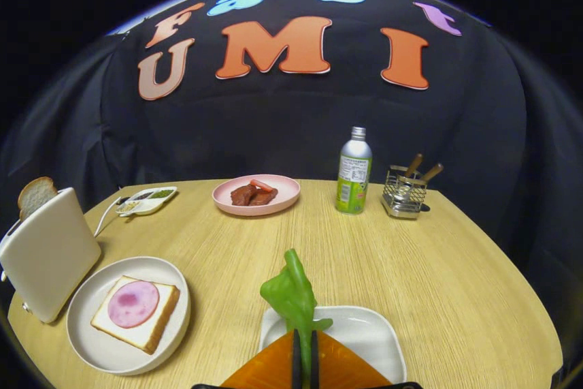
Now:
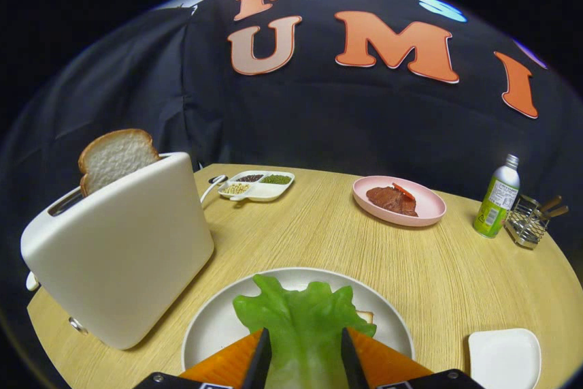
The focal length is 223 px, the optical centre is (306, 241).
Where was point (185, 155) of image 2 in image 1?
[70, 189]
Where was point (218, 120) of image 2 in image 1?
[130, 144]
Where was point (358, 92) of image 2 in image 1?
[234, 101]
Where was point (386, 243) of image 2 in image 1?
[225, 233]
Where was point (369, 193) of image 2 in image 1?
[232, 193]
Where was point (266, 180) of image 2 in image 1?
[153, 196]
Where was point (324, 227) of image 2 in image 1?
[181, 227]
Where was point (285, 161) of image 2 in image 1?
[187, 174]
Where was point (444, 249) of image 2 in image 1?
[285, 231]
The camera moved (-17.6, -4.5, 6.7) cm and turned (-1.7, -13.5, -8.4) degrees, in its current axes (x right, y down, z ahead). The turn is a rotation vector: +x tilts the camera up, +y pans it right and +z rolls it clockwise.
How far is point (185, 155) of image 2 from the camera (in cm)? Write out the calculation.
Same point in image 1: (70, 189)
Lens distortion: too large to triangulate
Depth ≈ 20.1 cm
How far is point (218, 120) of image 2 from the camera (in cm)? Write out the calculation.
Same point in image 1: (130, 144)
Lens distortion: too large to triangulate
Depth ≈ 78.1 cm
